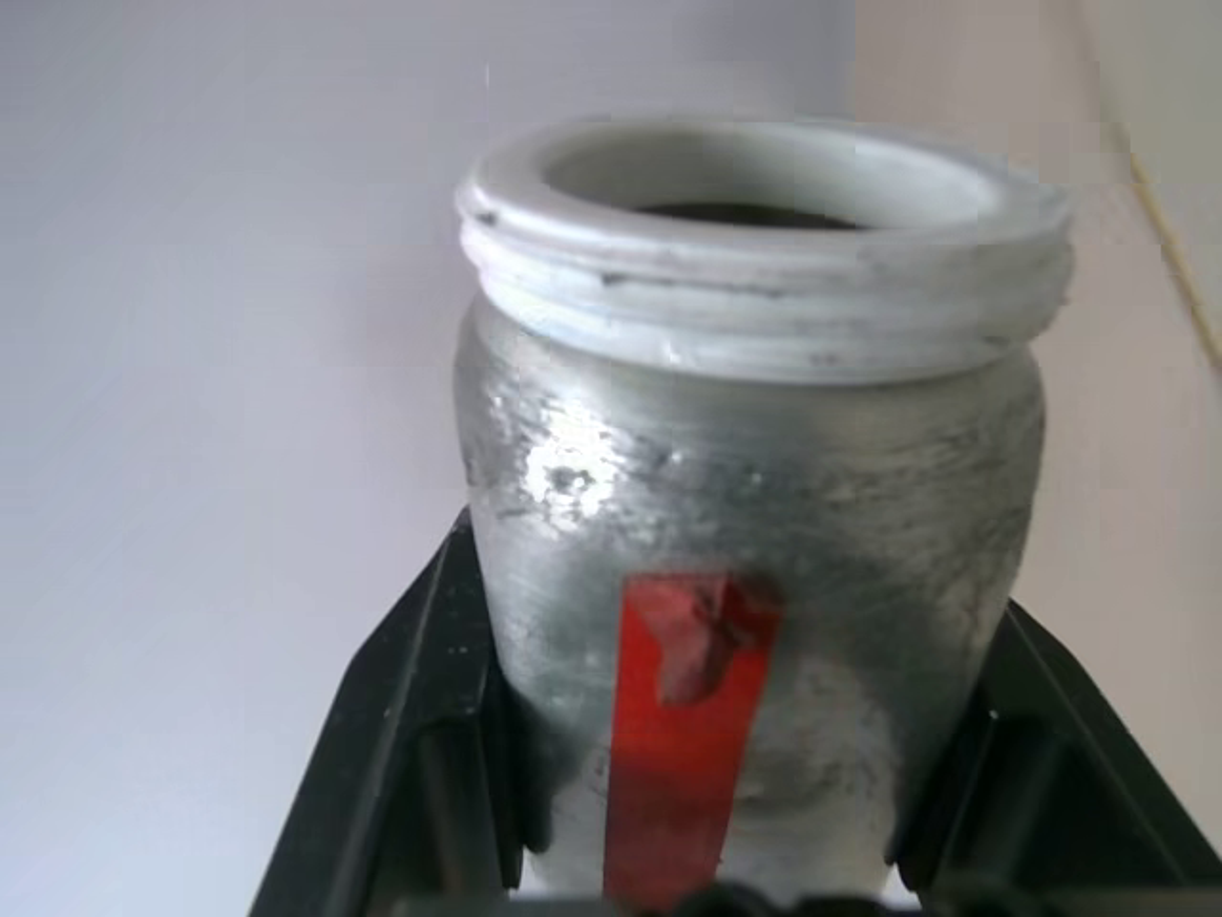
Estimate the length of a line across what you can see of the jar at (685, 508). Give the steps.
Physical size: about 4.5 cm
Edge pixels: (470, 506), (1029, 513)
Size in pixels = sqrt((1029 - 470)^2 + (513 - 506)^2) = 559 px
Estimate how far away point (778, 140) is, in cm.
6.4
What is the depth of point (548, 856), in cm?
7.0
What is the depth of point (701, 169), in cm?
6.4
